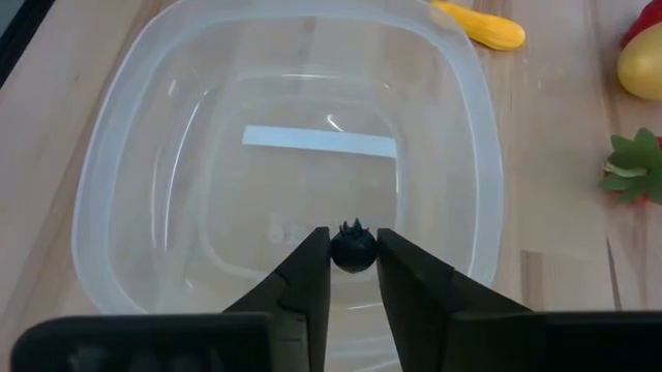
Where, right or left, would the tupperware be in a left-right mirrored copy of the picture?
right
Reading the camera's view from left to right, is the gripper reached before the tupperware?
no
